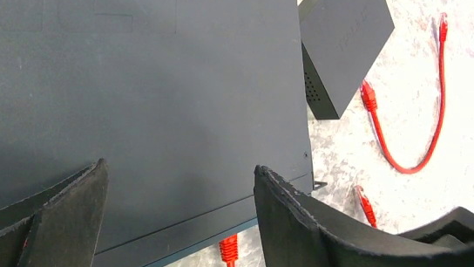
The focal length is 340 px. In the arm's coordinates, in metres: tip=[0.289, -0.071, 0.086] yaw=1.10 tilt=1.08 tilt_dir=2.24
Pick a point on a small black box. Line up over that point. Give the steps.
Small black box: at (347, 25)
Going straight down, the gripper lands at: (143, 166)
Gap right in the image: about 0.222 m
Gap up in the image: about 0.128 m
Image right, in the arm's axes = (cos(yaw), sin(yaw)) = (cos(1.10), sin(1.10)) = (0.454, 0.891)
Image up, in the arm's axes = (-sin(yaw), cos(yaw)) = (-0.891, 0.454)
Move = gap right * image right + gap up * image up = 0.222 * (0.454, 0.891) + 0.128 * (-0.891, 0.454) = (-0.013, 0.256) m
Target = tip + move = (0.289, -0.071) + (-0.013, 0.256) = (0.276, 0.185) m
Distance to move = sqrt((-0.013)^2 + 0.256^2) = 0.256 m
Lined up to begin with (within 0.02 m)? 0.256 >= 0.02, so no
